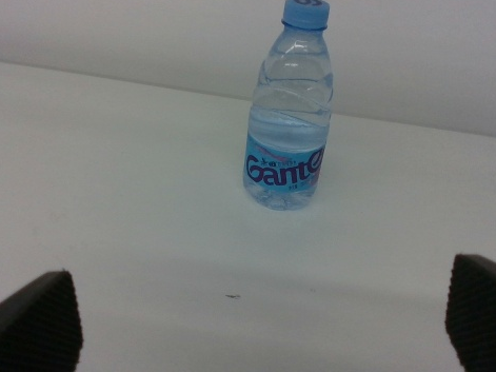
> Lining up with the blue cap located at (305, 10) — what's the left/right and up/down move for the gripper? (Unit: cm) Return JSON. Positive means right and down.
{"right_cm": 3.1, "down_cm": -7.1}
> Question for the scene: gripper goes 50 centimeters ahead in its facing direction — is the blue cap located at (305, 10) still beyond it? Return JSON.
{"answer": false}
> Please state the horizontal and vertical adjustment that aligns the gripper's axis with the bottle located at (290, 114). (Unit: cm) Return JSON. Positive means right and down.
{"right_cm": 2.5, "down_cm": -0.1}
